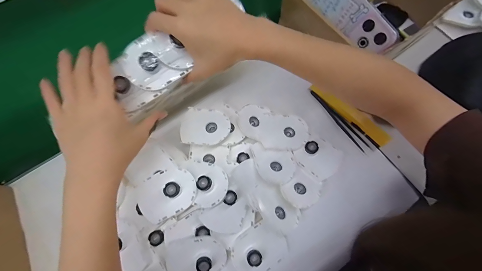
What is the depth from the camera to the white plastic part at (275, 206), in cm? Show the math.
Edges: (255, 187), (295, 227)
Actual span across the line of sight ~ 7.8 cm
Apparent span = sqrt((295 - 255)**2 + (227 - 187)**2) = 57 px
Focal length ~ 230 px
Depth = focal length * actual span / apparent span = 230 * 7.8 / 57 = 31.5 cm
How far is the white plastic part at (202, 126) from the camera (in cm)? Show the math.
Edges: (180, 126), (230, 126)
Actual span across the line of sight ~ 7.8 cm
Apparent span = 230 - 180 = 50 px
Depth = focal length * actual span / apparent span = 230 * 7.8 / 50 = 35.9 cm
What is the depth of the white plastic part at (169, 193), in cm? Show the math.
Edges: (139, 207), (194, 180)
Actual span across the line of sight ~ 8.1 cm
Apparent span = sqrt((194 - 139)**2 + (207 - 180)**2) = 61 px
Depth = focal length * actual span / apparent span = 230 * 8.1 / 61 = 30.5 cm
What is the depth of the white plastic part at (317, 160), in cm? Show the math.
Edges: (303, 144), (336, 171)
Actual span across the line of sight ~ 6.3 cm
Apparent span = sqrt((336 - 303)**2 + (171 - 144)**2) = 43 px
Depth = focal length * actual span / apparent span = 230 * 6.3 / 43 = 33.7 cm
